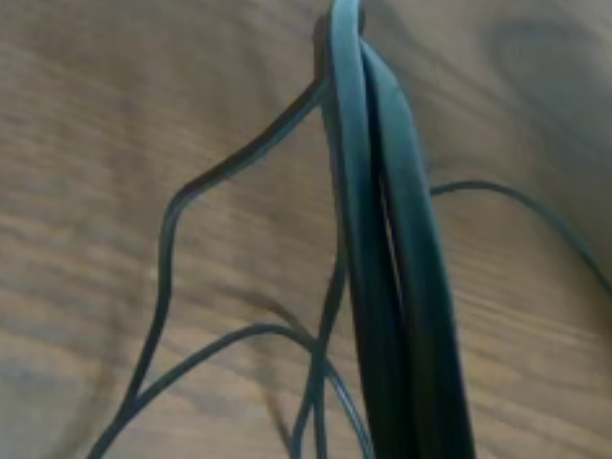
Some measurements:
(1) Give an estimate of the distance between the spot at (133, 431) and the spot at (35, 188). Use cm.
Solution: 11.4 cm.
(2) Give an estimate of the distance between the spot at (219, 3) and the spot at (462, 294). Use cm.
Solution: 19.9 cm.
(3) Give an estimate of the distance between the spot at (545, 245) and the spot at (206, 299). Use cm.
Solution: 21.8 cm.
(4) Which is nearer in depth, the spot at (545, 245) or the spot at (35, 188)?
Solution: The spot at (35, 188).
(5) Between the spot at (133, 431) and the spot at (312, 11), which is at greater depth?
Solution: The spot at (312, 11).
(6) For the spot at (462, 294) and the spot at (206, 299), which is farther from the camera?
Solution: The spot at (462, 294).
